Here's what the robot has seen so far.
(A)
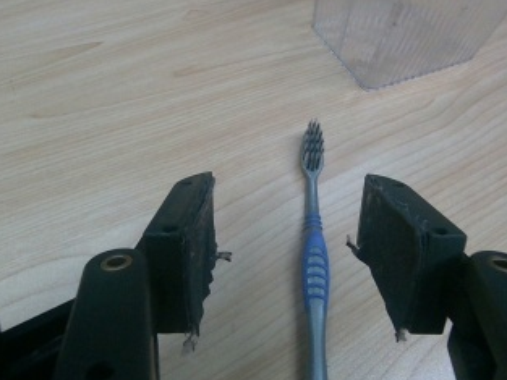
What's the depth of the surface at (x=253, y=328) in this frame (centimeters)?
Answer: 15.6 cm
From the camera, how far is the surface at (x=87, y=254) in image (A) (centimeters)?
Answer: 17.1 cm
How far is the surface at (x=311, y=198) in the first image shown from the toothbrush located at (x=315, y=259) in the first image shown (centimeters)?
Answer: 3.8 cm
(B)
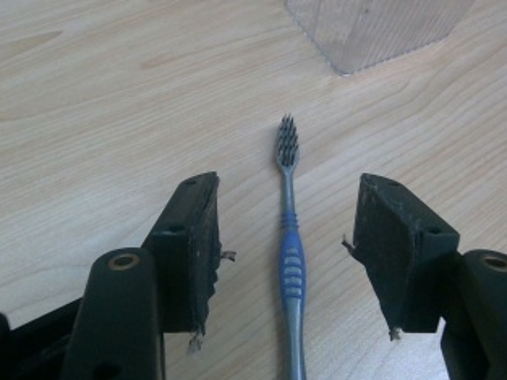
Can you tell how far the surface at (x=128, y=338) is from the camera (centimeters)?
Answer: 5.4 cm
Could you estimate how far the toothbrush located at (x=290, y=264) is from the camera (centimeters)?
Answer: 16.7 cm
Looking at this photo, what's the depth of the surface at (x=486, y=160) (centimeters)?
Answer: 21.2 cm
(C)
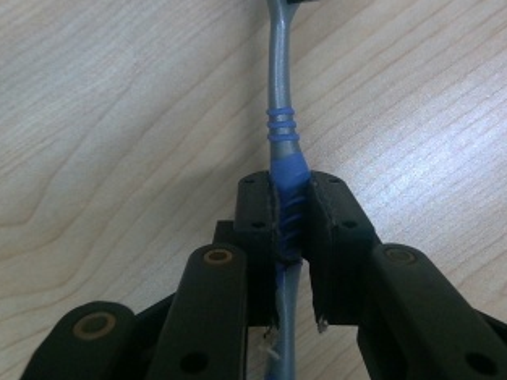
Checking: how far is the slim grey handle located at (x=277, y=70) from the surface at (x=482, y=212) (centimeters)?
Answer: 8.7 cm
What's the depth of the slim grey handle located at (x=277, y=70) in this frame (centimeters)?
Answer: 8.8 cm
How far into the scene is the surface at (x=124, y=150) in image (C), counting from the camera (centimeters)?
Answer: 11.5 cm
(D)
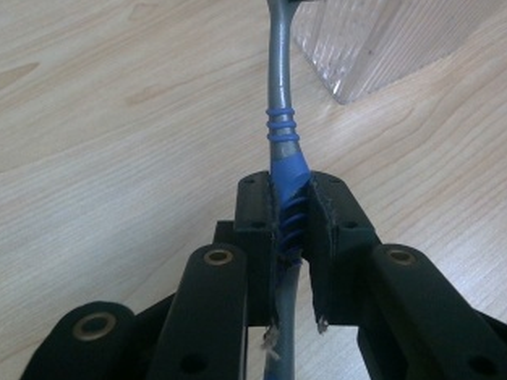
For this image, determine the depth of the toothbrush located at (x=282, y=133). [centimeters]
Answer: 9.9 cm
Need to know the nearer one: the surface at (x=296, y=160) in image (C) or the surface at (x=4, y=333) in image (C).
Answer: The surface at (x=296, y=160) in image (C)
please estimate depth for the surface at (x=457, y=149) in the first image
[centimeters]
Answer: 21.5 cm
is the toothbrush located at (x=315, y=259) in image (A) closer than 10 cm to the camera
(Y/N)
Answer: N
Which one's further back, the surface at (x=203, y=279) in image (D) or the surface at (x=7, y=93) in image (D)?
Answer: The surface at (x=7, y=93) in image (D)
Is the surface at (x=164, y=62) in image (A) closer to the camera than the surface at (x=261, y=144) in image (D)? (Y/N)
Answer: N
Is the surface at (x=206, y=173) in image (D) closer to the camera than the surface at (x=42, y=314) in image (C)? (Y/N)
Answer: N
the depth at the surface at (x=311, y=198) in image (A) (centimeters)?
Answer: 18.8 cm
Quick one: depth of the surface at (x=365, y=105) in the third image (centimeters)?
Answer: 11.4 cm
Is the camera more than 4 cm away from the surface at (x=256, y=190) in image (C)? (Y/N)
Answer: Y
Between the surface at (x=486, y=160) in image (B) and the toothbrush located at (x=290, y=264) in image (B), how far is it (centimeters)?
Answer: 14.3 cm
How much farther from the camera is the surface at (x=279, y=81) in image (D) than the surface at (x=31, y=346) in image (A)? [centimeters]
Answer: 3.3 cm
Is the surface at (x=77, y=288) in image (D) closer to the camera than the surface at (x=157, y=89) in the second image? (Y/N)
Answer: Y
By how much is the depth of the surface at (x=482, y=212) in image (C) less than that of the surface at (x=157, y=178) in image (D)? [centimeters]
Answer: 8.0 cm
